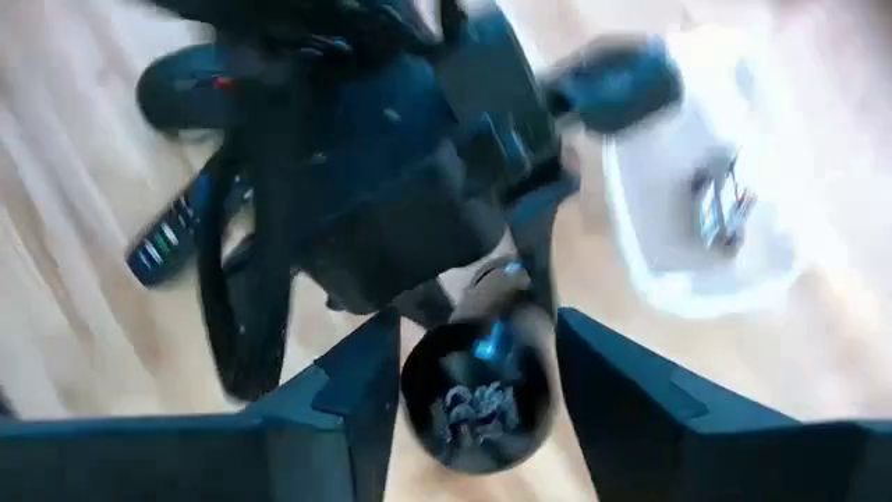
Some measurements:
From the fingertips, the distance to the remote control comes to 36.2 cm.
